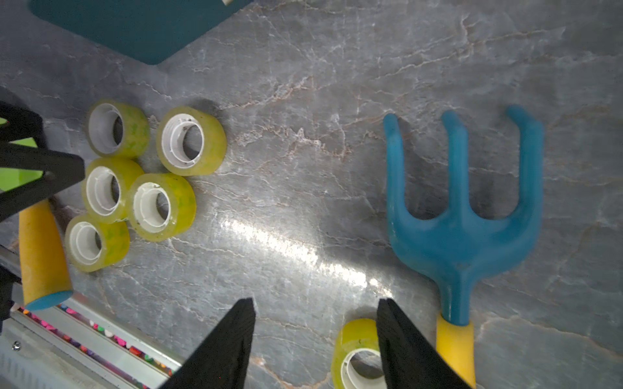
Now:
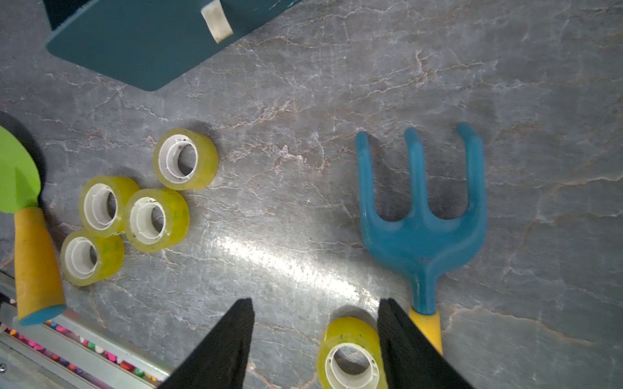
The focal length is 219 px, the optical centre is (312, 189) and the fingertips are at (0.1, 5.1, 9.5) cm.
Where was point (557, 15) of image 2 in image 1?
out of view
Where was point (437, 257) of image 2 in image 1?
[476, 262]
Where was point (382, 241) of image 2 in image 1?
[410, 241]
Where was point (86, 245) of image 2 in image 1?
[90, 230]
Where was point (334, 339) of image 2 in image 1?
[351, 344]
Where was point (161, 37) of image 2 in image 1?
out of view
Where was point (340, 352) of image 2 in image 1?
[356, 355]
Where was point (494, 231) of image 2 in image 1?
[542, 234]
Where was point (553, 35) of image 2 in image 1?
out of view
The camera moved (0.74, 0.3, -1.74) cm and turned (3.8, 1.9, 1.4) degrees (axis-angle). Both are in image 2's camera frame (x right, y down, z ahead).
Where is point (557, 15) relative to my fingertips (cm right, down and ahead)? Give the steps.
Match in image 1: out of view, so can't triangulate
Estimated depth ≈ 13.6 cm
Right of the camera ≈ 15.3 cm
Down from the camera ≈ -10.2 cm
From the fingertips = (right, down, depth) - fingertips = (15.3, -10.2, 13.6) - (0.1, 5.1, 9.5) = (15.2, -15.3, 4.1) cm
Between the fingers? no
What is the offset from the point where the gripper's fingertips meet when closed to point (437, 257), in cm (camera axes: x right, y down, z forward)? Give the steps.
Match in image 1: (476, 262)
Lens distortion: small
With the camera's turn undone = (476, 262) rotated by (-3.8, -1.9, -1.4) degrees = (471, 273)
Shift in x = 471 - 437 = 34 px
Pixels from centre = 471 - 312 = 159 px
Depth = (focal length * move right - pixels from centre * move ahead) / shift = (219 * 0.74 - 159 * (-1.74)) / 34 = (162.06 - (-276.66)) / 34 = 438.72 / 34 = 12.9 cm
Right of the camera ≈ 7.4 cm
Down from the camera ≈ 3.8 cm
From the fingertips = (right, down, depth) - fingertips = (7.4, 3.8, 12.9) - (0.1, 5.1, 9.5) = (7.3, -1.3, 3.4) cm
Between the fingers? no
